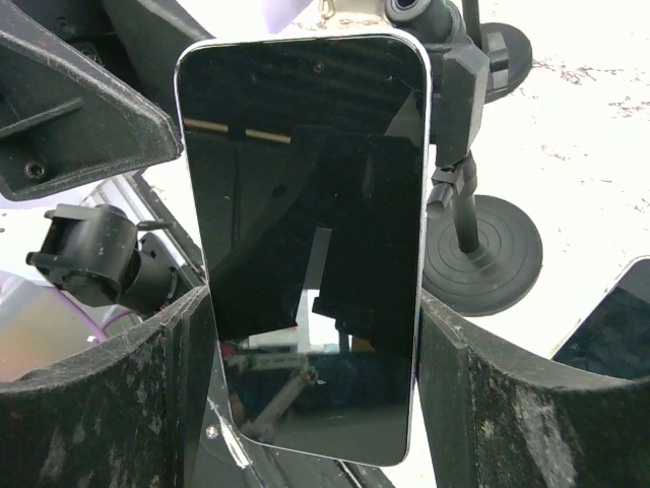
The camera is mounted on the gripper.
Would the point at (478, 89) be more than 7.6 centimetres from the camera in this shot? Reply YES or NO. YES
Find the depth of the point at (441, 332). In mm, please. 103 millimetres
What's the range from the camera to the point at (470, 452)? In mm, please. 83 millimetres
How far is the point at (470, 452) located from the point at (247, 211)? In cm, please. 8.4 centimetres
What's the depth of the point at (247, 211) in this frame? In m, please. 0.119 metres
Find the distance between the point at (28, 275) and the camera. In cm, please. 36.9 centimetres
